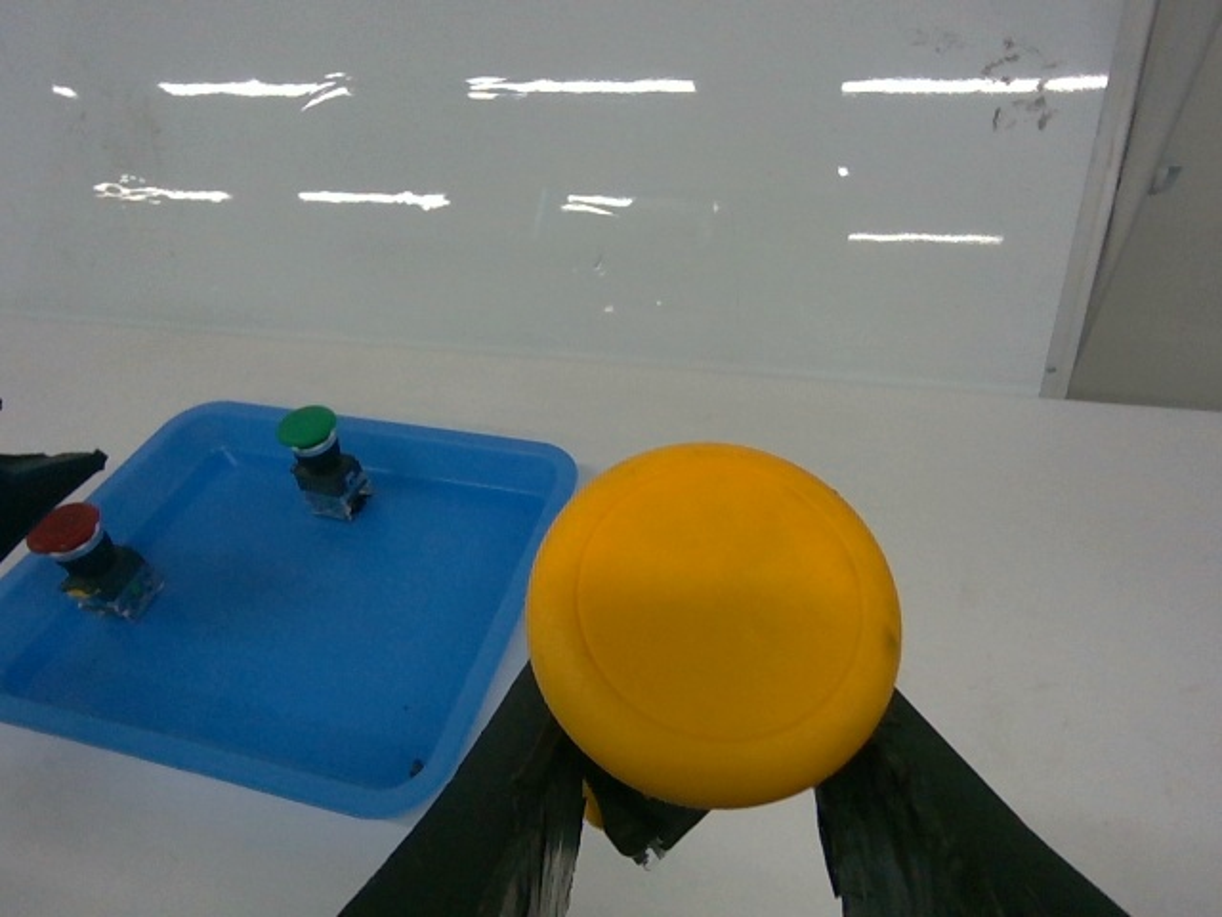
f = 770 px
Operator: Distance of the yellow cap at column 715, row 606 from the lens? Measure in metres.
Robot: 0.072 metres
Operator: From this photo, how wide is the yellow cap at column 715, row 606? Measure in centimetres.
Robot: 3.6 centimetres
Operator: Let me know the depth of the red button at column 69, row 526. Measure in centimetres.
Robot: 43.0 centimetres
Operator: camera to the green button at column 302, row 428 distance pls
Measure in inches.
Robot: 18.8 inches
